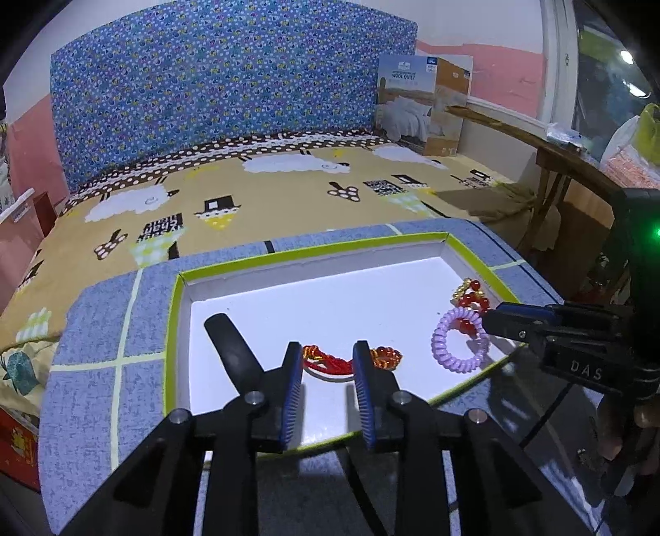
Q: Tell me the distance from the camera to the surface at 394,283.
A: 23.9 centimetres.
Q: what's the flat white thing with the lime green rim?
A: a shallow tray or box lid
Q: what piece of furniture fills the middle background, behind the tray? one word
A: Bed
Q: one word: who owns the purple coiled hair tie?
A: Unknown
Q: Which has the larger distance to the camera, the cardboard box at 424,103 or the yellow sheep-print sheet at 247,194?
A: The cardboard box.
